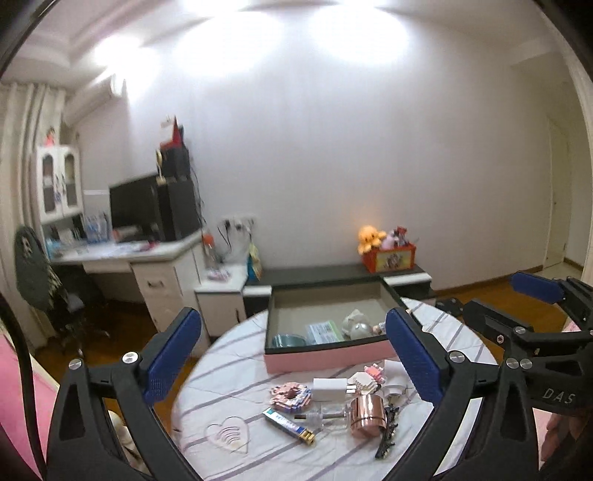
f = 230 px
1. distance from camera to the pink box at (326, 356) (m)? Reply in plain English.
Looks like 0.334 metres.
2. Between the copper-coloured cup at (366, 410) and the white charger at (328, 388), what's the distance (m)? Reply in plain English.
approx 0.068 metres
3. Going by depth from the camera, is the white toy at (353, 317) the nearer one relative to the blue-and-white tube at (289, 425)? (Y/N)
N
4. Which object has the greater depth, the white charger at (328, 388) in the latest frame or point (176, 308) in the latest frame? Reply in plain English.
I think point (176, 308) in the latest frame.
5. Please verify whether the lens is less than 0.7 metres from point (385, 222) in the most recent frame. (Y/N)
N
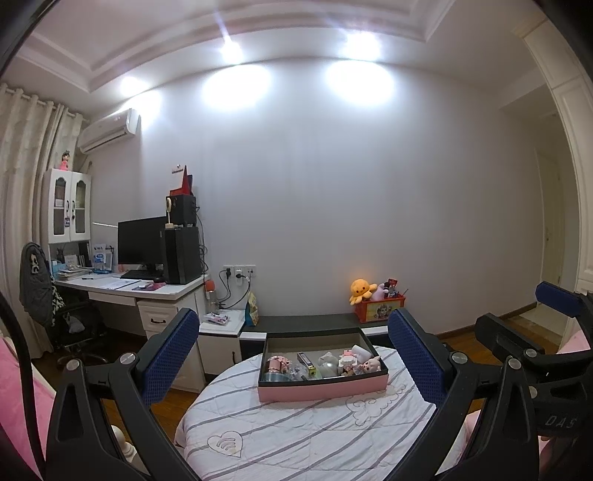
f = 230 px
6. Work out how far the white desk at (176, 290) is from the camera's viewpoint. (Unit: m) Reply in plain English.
Maybe 1.182 metres.
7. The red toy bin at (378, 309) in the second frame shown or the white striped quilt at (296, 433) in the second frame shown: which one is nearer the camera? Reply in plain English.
The white striped quilt, I think.
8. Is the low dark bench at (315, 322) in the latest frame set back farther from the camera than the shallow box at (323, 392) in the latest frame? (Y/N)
Y
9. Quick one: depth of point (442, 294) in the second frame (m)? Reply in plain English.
Estimated at 1.595 metres.
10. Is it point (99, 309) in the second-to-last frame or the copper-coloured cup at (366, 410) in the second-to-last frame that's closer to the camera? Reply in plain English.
The copper-coloured cup at (366, 410) in the second-to-last frame is the nearer one.
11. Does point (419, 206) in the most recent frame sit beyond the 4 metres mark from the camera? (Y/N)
N
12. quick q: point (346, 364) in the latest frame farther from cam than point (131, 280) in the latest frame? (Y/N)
N
